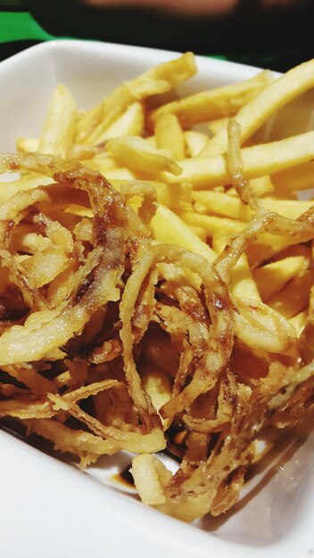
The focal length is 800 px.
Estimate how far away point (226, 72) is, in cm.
42.7
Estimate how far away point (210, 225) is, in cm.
34.8
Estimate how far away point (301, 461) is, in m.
0.30
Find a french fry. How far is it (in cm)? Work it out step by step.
Pixel: (213, 102)
Endpoints: (149, 122), (270, 82)
Apparent span = sqrt((270 - 149)^2 + (122 - 82)^2) = 127 px
Actual span: about 6.3 cm
Depth = focal length * actual span / apparent span = 800 * 6.3 / 127 = 39.7 cm
